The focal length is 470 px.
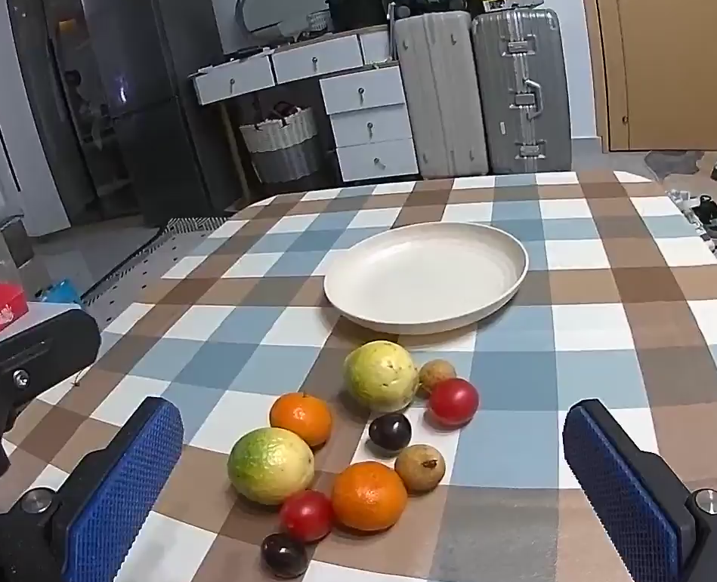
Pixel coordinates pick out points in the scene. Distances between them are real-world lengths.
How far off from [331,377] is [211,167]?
2.38 metres

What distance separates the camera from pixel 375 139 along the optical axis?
2.27m

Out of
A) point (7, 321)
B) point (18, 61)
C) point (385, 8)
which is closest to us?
point (7, 321)

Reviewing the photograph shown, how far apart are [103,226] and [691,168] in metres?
3.70

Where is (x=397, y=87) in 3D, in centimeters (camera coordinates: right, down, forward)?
(18.4, -98.9, 209.5)

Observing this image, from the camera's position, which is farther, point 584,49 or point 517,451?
point 584,49

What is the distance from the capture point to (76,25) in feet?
6.81

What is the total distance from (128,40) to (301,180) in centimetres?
131.2

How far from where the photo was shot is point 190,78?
2.24m

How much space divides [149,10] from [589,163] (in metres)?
2.57

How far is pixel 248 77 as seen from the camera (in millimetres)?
2183

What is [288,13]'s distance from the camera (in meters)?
2.32

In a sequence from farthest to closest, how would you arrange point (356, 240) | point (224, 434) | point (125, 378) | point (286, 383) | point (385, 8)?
1. point (385, 8)
2. point (356, 240)
3. point (125, 378)
4. point (286, 383)
5. point (224, 434)

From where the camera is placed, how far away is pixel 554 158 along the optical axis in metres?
2.05

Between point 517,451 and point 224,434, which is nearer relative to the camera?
point 517,451

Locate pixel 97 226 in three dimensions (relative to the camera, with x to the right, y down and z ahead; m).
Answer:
(-1.856, -0.438, 2.892)

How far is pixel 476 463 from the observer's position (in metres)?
0.28

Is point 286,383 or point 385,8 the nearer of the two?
point 286,383

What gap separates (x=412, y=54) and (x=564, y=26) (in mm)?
1038

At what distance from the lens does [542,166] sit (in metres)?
2.08

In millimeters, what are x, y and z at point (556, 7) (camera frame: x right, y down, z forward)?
(1133, -1630, 2126)

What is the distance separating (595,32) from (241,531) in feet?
9.48

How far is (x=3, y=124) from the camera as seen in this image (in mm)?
2545
